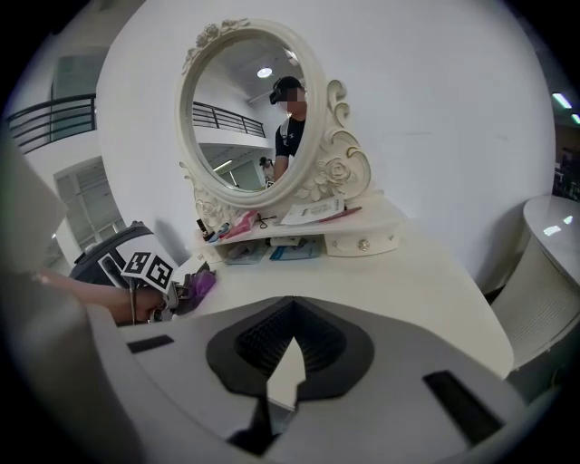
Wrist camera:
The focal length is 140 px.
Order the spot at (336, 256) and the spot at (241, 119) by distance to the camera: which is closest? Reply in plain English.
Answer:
Between the spot at (336, 256) and the spot at (241, 119), the one more in the foreground is the spot at (336, 256).
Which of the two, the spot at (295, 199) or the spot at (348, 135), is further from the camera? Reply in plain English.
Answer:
For the spot at (295, 199) versus the spot at (348, 135), the deeper object is the spot at (295, 199).
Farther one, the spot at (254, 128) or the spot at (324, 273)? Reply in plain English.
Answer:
Between the spot at (254, 128) and the spot at (324, 273), the greater distance from the camera belongs to the spot at (254, 128).
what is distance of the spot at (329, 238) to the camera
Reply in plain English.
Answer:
The image puts the spot at (329, 238) at a depth of 312 millimeters.
